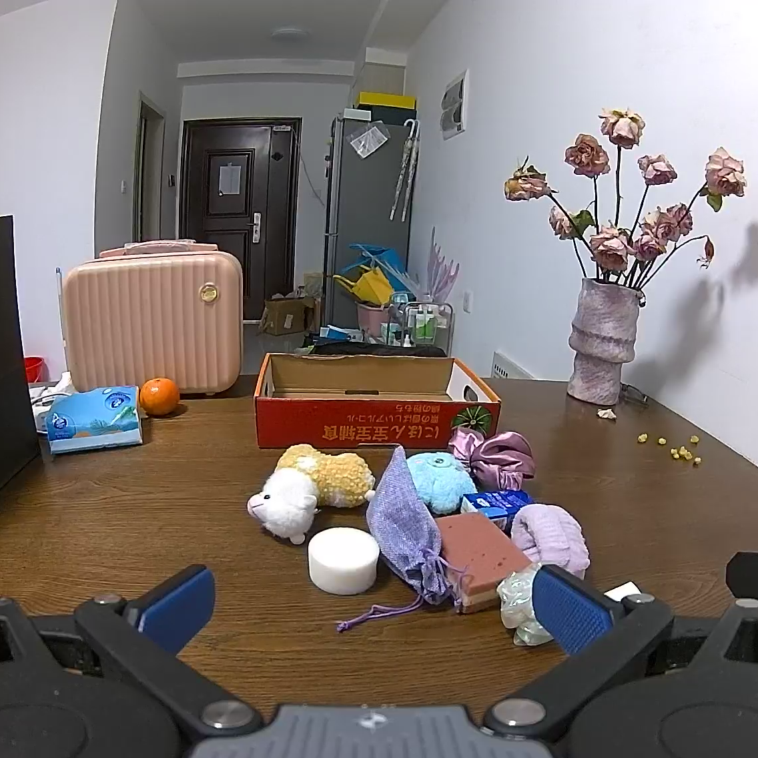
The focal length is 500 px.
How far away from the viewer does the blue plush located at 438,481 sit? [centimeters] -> 53.9 cm.
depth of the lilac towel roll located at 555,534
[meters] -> 0.428 m.
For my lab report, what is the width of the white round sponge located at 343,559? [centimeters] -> 5.8 cm.
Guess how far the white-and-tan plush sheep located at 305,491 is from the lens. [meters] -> 0.473 m.
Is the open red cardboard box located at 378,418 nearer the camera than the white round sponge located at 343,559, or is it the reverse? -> The white round sponge.
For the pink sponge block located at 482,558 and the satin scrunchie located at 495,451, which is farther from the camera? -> The satin scrunchie.
